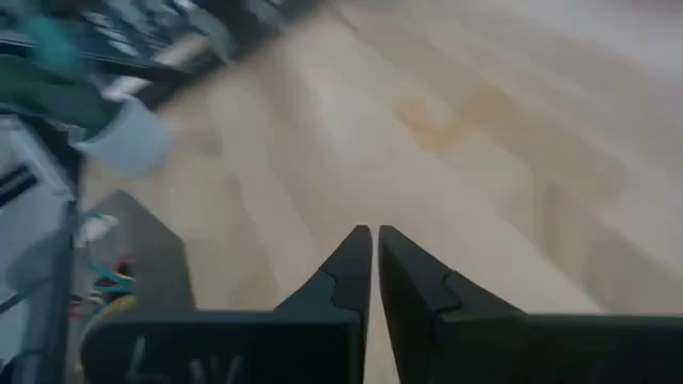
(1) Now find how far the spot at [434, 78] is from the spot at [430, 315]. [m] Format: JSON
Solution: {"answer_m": 0.365}
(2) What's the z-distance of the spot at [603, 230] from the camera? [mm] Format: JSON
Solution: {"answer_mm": 238}
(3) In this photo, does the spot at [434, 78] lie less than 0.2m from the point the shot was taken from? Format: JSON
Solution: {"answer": false}
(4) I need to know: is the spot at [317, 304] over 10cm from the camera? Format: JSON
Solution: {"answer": false}
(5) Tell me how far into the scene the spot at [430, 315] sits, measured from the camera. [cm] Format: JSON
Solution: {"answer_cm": 6.7}
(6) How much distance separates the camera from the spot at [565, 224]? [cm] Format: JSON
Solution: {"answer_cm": 25.0}
